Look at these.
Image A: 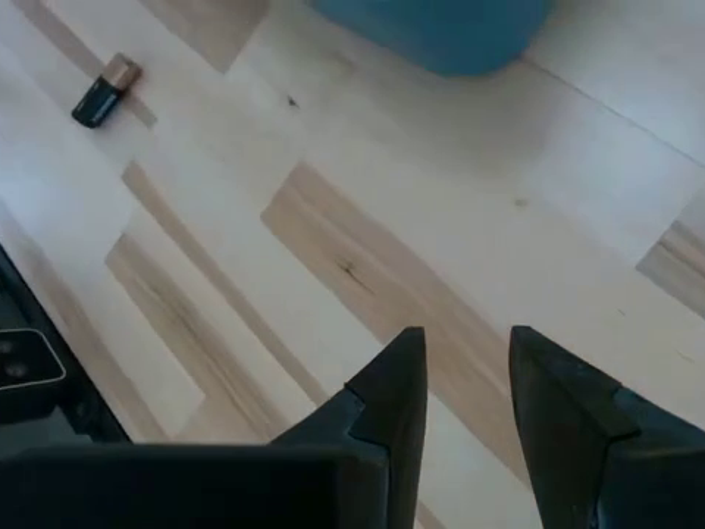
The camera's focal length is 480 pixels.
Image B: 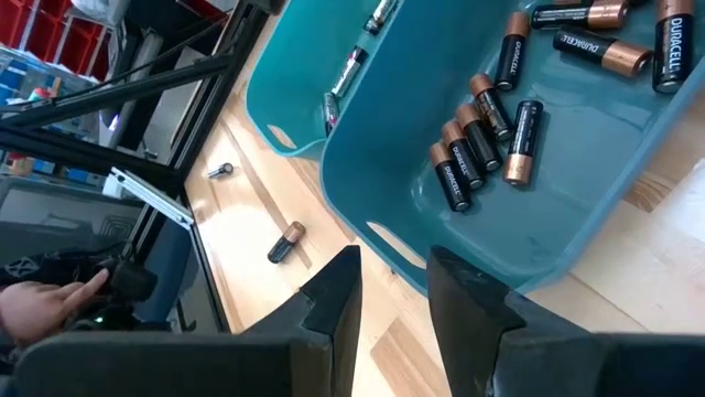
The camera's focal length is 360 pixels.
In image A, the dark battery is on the left.
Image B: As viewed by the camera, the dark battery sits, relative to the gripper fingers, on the right.
